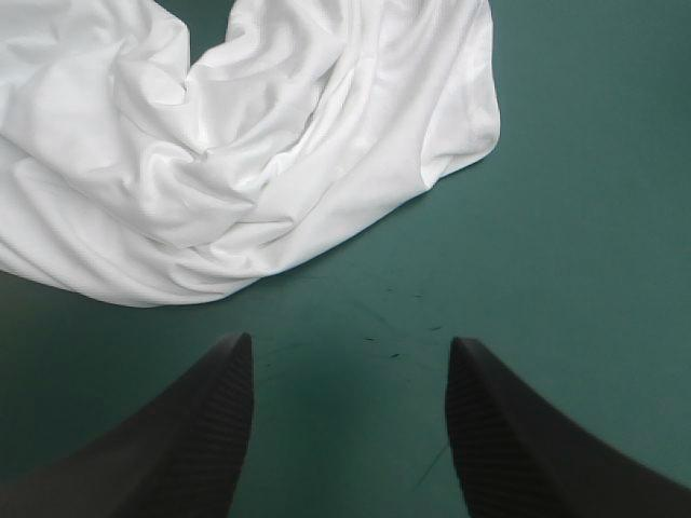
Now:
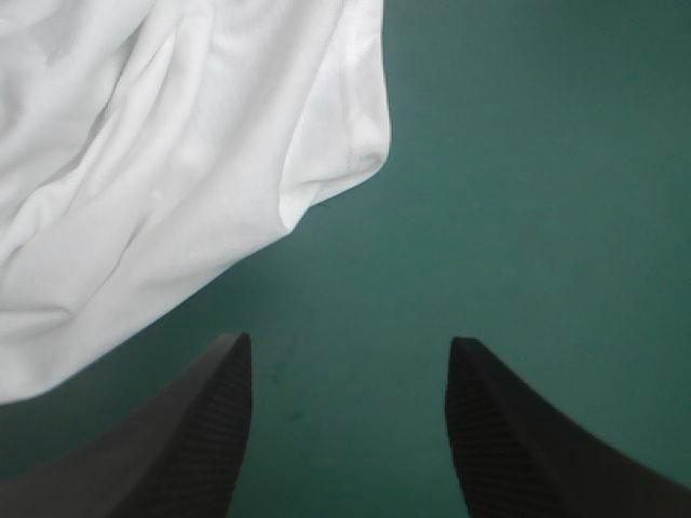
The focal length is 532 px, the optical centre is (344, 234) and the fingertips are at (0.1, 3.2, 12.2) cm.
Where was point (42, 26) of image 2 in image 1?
[284, 62]
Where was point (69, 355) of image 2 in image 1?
[291, 252]
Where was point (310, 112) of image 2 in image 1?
[439, 113]
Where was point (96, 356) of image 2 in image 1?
[307, 257]
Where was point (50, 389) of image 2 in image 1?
[280, 271]
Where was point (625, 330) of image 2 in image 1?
out of view
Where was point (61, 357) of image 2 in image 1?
[287, 253]
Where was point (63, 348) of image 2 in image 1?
[287, 247]
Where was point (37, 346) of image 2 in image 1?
[273, 247]
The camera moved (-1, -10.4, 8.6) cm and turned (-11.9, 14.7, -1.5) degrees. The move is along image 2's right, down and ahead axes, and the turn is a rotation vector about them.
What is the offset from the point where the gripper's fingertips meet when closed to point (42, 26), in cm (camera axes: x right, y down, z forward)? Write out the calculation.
Same point in image 1: (284, 62)
Lens distortion: small
Corrected for the turn = (284, 62) rotated by (11.9, -14.7, 1.5) degrees = (131, -93)
Parallax in y = -93 − 26 = -119 px
Pixels from centre = -93 − 234 = -327 px
Depth = (focal length × move down − pixels from centre × move ahead) ÷ parallax = (532 × (-10.4) − (-327) × 8.6) ÷ (-119) = (-5532.8 − (-2812.2)) ÷ (-119) = -2720.6 ÷ (-119) = 22.9 cm
Right of the camera ≈ -12.8 cm
Down from the camera ≈ -8.9 cm
From the fingertips = (right, down, depth) − fingertips = (-12.8, -8.9, 22.9) − (0.1, 3.2, 12.2) = (-12.9, -12.1, 10.7) cm
Would closing now pinch that exact spot? no
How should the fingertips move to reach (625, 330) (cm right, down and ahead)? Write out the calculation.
Same point in image 1: out of view, so can't triangulate
Depth by eye ≈ 32.6 cm
Right of the camera ≈ 17.0 cm
Down from the camera ≈ 5.9 cm
From the fingertips = (right, down, depth) − fingertips = (17.0, 5.9, 32.6) − (0.1, 3.2, 12.2) = (16.9, 2.7, 20.4) cm
Would closing now pinch that exact spot? no
